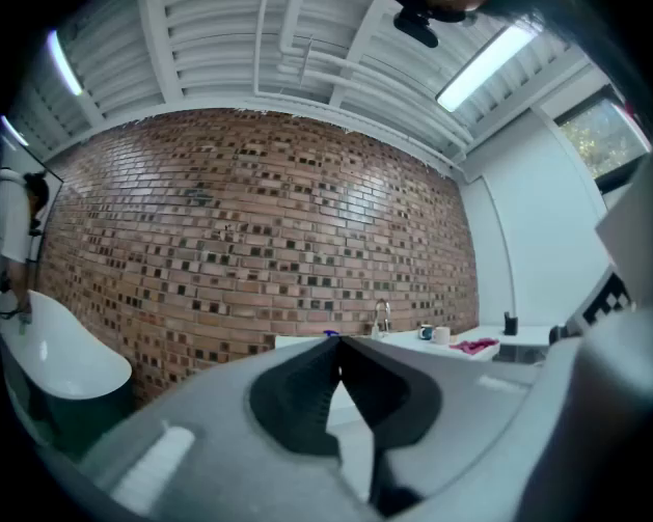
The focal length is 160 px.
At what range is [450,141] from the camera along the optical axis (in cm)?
134.1

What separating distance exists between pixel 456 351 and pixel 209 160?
68.13 inches

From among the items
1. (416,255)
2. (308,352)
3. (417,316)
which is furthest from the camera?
(416,255)

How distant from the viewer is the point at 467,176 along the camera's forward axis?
130.7cm

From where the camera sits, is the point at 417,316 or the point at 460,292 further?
the point at 460,292

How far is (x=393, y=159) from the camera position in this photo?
1.184 meters

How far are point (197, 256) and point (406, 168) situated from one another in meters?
1.685

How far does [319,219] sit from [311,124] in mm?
887

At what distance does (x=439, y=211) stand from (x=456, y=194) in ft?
1.921

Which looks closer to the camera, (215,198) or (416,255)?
(215,198)

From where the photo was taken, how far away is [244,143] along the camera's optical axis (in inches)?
32.82

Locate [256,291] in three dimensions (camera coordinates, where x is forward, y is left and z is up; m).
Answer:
(0.709, 0.334, -0.144)

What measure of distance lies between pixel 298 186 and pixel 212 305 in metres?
0.793

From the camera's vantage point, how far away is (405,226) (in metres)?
1.041

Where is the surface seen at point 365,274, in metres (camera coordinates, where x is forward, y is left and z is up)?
(0.880, -0.227, -0.078)

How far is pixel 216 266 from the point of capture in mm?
676

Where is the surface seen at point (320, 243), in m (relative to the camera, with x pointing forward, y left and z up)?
(0.843, 0.034, 0.096)

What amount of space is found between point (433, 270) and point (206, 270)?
4.755ft

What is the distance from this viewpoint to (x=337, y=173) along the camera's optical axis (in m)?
0.971

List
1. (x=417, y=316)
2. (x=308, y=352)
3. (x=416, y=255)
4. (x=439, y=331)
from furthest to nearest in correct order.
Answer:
(x=416, y=255) → (x=417, y=316) → (x=439, y=331) → (x=308, y=352)

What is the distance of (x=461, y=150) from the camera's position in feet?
3.810

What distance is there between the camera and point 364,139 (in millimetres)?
1138

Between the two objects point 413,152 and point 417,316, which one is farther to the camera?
point 413,152
